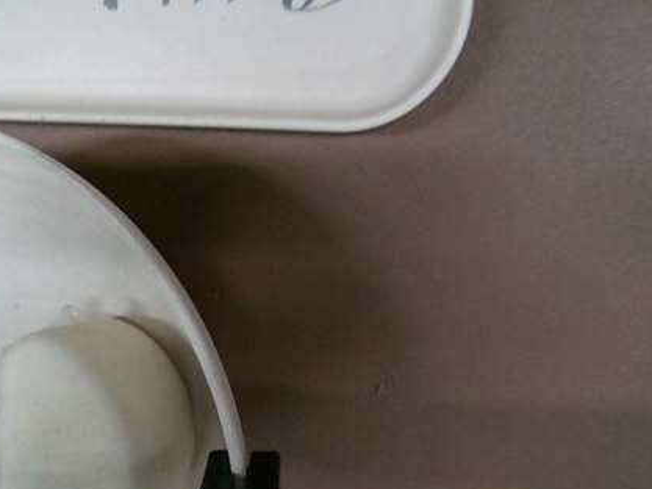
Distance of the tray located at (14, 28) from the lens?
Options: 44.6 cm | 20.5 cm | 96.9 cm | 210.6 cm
20.5 cm
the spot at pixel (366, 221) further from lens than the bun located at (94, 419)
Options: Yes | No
Yes
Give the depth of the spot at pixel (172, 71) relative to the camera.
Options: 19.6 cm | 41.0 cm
19.6 cm
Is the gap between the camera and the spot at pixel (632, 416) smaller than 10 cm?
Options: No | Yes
No
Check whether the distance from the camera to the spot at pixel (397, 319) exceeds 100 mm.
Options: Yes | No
Yes
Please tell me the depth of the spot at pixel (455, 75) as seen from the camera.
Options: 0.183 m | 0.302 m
0.183 m
